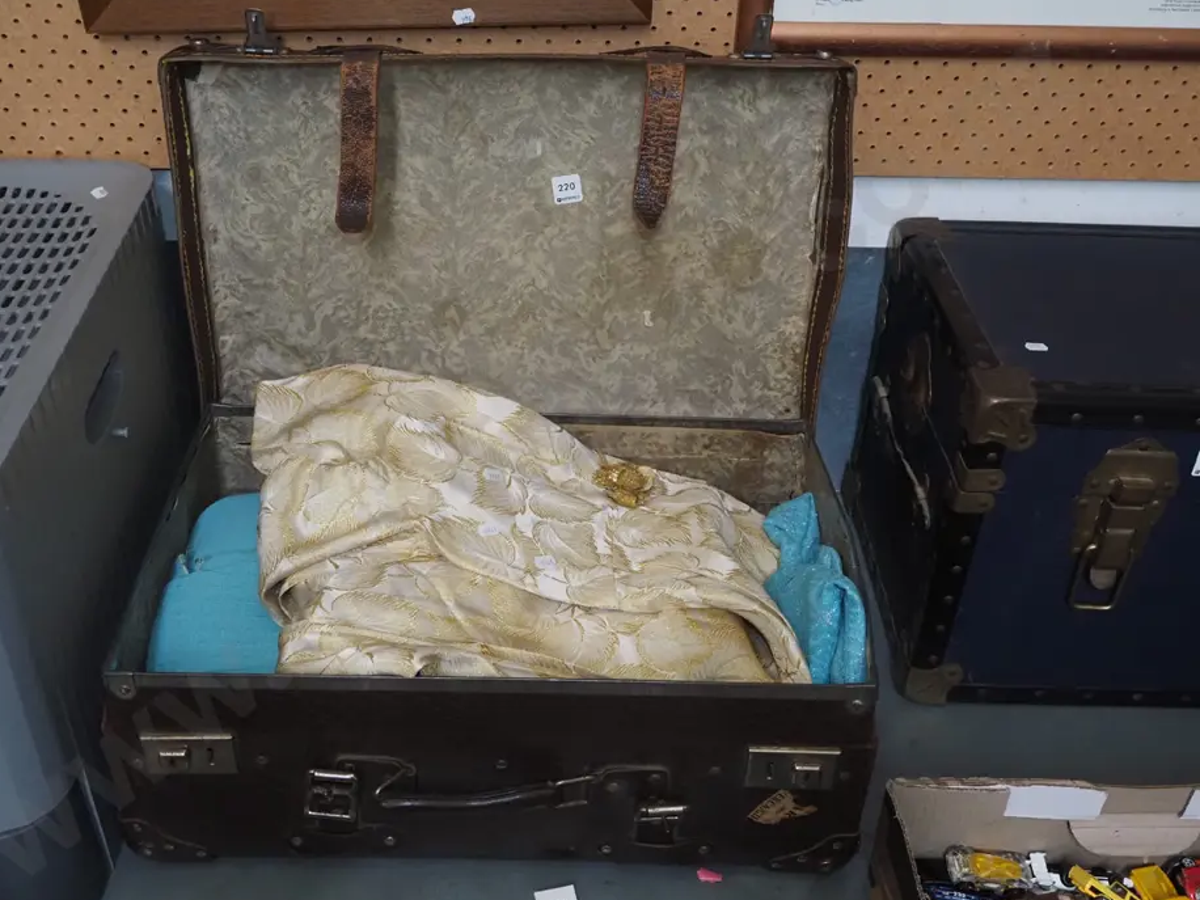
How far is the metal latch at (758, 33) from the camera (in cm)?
106.5
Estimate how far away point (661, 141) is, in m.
1.097
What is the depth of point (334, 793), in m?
1.012
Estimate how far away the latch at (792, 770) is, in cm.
100.0
